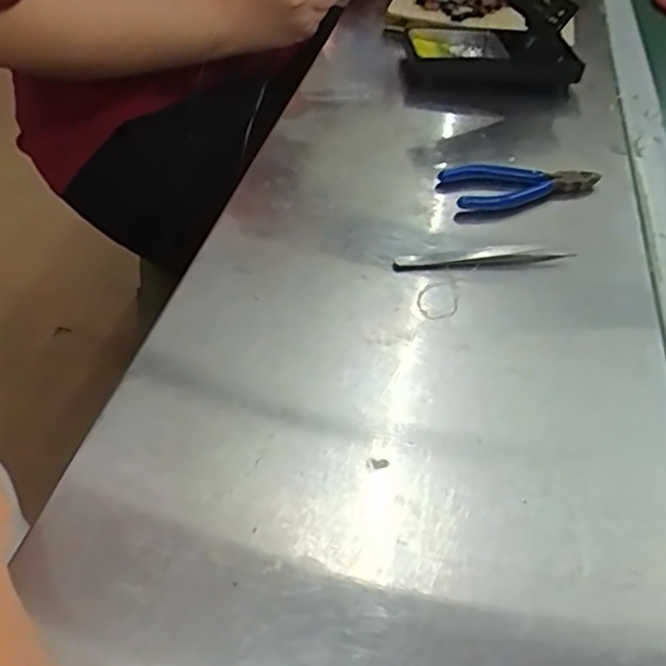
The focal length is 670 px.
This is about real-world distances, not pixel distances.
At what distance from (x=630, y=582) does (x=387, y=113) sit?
472 mm

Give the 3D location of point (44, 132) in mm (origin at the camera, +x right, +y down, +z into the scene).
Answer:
(-335, -233, 780)

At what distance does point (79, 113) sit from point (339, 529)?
59.9 centimetres

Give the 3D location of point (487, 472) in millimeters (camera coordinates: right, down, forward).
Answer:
(78, 70, 337)

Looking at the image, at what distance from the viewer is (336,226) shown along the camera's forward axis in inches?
18.72

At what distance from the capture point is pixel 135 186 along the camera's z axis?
2.559 ft

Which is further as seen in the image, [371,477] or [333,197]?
[333,197]

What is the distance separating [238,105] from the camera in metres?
0.720

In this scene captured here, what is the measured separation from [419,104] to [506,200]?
164mm

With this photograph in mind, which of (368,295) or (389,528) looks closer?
(389,528)

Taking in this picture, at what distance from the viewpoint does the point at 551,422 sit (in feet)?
1.178

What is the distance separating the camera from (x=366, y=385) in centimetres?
37.0

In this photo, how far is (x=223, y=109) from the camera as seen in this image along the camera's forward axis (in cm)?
72.4

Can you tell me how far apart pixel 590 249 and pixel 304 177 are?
0.216 m

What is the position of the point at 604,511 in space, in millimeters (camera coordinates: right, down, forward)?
(131, 86, 323)

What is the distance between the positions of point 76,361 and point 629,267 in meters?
1.113

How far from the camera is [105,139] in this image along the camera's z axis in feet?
2.452

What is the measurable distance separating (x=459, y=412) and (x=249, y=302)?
0.146m

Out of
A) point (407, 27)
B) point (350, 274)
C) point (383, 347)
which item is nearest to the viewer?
point (383, 347)

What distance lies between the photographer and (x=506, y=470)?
13.30 inches

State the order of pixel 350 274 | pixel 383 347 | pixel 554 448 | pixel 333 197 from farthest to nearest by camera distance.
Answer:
pixel 333 197
pixel 350 274
pixel 383 347
pixel 554 448

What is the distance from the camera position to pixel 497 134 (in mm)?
576

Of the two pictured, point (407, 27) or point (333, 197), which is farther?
point (407, 27)
